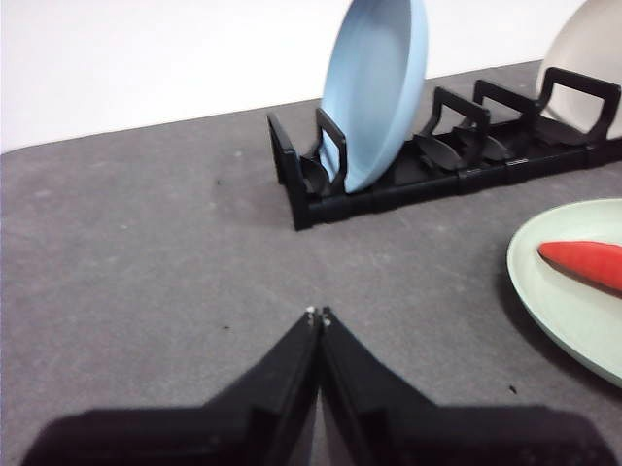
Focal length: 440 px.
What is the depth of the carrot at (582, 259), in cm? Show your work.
Real span ≈ 2.4 cm
Edge pixels: (578, 274), (589, 241)
Span in pixels = sqrt((589 - 578)^2 + (274 - 241)^2) = 35 px
Depth = focal length * real span / span in pixels = 440 * 2.4 / 35 = 30.2 cm
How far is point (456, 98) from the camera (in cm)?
45.2
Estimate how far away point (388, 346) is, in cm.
27.9
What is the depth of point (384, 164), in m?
0.355
